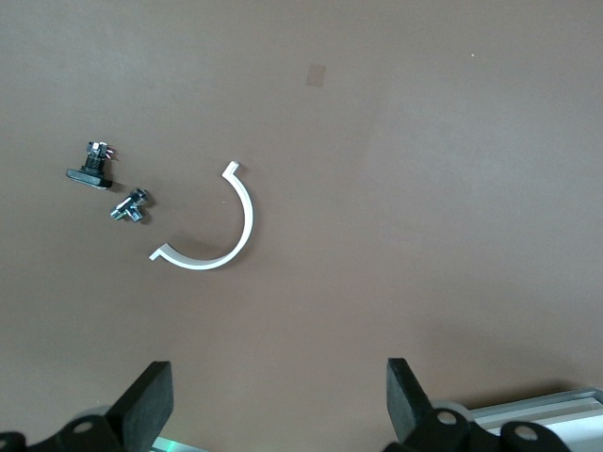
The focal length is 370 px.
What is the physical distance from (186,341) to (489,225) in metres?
0.504

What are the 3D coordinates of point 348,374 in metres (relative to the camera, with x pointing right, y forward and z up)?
(0.071, 0.591, -0.234)

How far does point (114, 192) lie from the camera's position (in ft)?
1.800

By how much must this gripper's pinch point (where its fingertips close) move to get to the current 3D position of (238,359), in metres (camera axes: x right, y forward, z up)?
(-0.097, 0.429, -0.148)

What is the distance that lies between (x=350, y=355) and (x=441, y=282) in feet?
0.599

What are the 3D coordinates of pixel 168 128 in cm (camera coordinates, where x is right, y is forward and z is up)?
(-19.8, 52.8, 14.7)

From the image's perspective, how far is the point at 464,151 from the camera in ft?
1.695

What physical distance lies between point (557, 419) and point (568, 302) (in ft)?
0.552

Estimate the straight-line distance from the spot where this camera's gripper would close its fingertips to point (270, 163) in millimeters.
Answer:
402

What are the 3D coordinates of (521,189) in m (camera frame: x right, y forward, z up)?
(0.313, 0.523, 0.058)

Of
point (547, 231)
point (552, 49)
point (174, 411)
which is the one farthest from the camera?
point (174, 411)

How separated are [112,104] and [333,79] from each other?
0.319m

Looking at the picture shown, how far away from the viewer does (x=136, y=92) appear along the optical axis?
520 millimetres

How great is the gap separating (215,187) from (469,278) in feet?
1.333

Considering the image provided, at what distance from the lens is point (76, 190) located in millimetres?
550

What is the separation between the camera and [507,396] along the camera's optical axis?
58.5cm

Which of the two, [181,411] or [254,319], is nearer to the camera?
[254,319]

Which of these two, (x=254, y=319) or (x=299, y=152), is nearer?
(x=299, y=152)

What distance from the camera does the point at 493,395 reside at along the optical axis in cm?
58.6

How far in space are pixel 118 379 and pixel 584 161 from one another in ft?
2.614

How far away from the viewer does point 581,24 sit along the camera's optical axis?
48.0 centimetres

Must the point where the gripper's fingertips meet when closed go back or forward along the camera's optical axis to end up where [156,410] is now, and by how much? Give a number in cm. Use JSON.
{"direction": "back", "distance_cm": 2.8}

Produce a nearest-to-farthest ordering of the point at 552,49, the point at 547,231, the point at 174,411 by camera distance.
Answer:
the point at 552,49
the point at 547,231
the point at 174,411

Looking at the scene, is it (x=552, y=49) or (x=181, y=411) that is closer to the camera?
(x=552, y=49)

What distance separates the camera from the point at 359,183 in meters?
0.532

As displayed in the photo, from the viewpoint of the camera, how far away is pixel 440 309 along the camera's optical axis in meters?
0.563

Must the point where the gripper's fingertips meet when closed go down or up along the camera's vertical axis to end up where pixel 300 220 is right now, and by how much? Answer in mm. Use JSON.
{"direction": "up", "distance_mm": 76}
